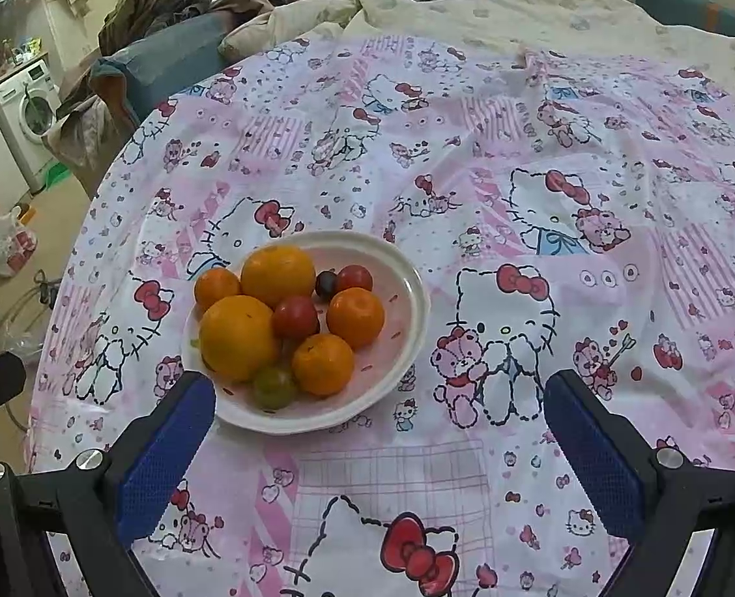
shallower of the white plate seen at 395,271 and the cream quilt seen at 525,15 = the white plate
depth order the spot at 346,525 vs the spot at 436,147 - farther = the spot at 436,147
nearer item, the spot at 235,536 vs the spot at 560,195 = the spot at 235,536
